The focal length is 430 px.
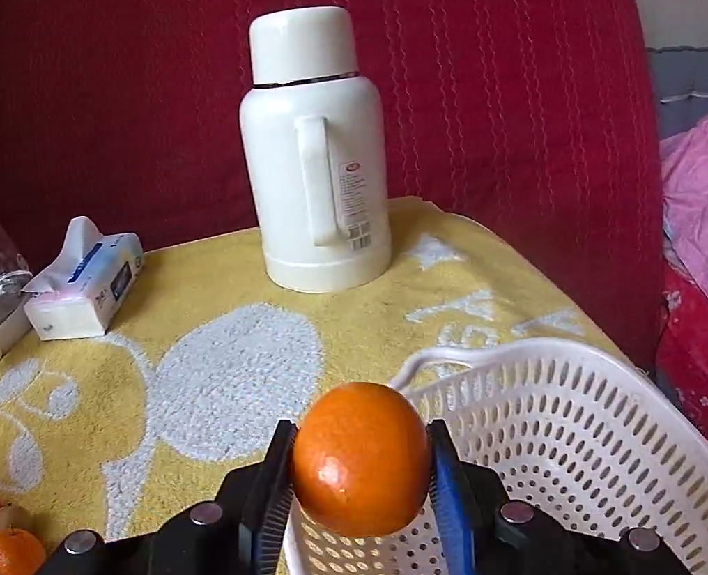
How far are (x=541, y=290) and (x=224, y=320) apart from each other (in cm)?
28.2

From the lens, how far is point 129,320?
374 millimetres

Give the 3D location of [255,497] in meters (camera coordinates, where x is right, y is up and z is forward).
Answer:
(-0.021, -0.044, 0.081)

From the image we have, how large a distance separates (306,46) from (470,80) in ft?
2.124

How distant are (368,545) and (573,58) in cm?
105.0

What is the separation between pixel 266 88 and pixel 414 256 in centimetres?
21.0

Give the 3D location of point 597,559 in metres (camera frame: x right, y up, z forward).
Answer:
(0.048, -0.052, 0.062)

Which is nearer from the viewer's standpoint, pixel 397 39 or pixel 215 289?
pixel 215 289

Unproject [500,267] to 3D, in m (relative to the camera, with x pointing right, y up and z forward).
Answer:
(0.142, 0.021, 0.400)

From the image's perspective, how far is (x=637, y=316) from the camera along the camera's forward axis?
982 millimetres

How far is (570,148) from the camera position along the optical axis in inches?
33.79

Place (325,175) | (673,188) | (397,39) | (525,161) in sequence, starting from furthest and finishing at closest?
(673,188) → (525,161) → (397,39) → (325,175)

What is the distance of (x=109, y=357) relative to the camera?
12.51 inches

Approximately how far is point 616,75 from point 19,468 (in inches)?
49.56

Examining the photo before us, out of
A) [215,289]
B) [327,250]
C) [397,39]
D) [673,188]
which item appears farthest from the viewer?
[673,188]

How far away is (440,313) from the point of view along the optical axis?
337 mm

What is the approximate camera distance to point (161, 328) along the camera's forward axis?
1.166ft

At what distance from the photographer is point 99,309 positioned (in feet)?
1.137

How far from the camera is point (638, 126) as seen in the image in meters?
0.853

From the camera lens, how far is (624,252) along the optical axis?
92.8 centimetres

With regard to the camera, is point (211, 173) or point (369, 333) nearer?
point (369, 333)

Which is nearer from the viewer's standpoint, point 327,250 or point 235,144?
point 327,250

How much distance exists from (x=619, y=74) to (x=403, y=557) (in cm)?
112.2
